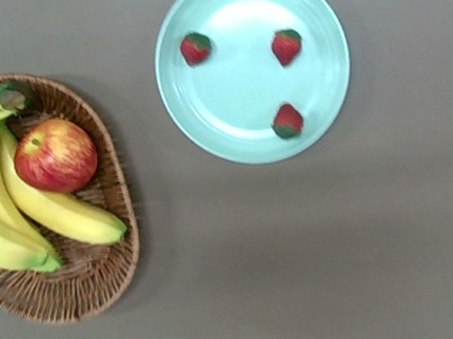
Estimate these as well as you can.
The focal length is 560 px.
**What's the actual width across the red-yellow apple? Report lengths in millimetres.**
77

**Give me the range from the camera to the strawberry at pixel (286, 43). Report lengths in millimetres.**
552

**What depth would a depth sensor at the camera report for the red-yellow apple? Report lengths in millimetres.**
533

